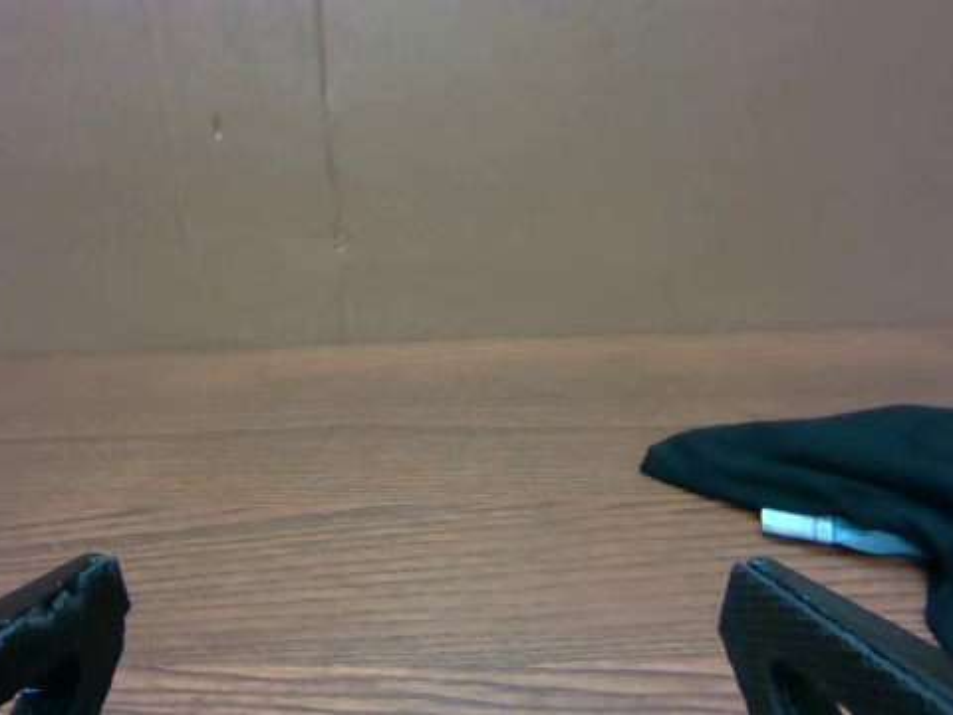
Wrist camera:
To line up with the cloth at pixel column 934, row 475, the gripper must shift right.
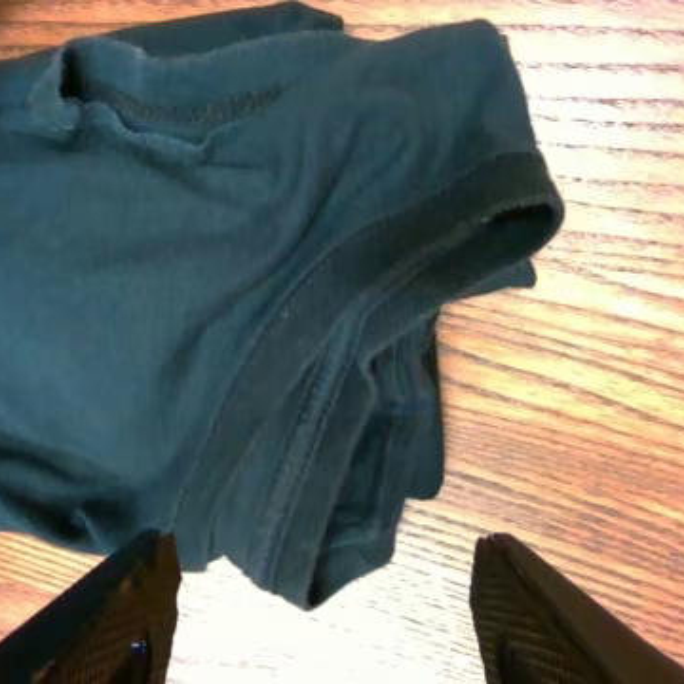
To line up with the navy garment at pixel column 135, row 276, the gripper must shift left.
